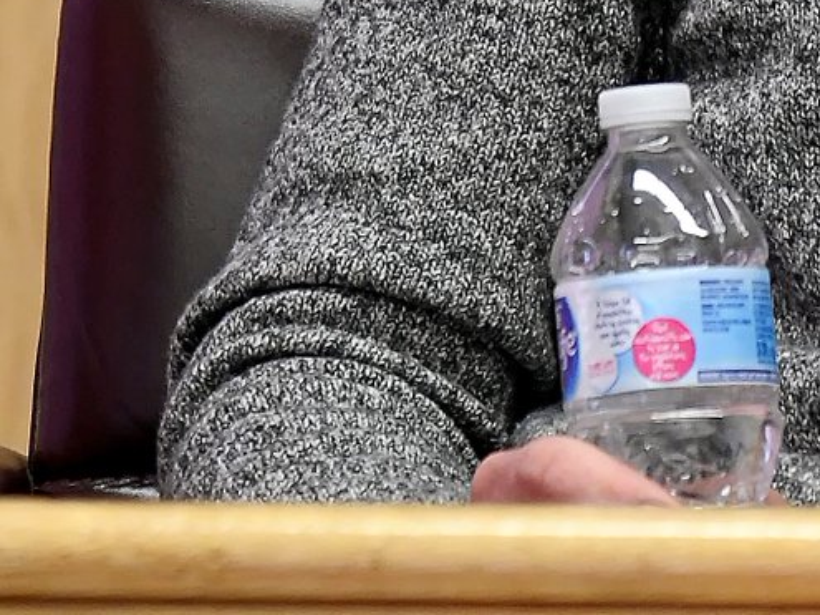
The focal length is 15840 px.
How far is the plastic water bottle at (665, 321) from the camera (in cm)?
469.9
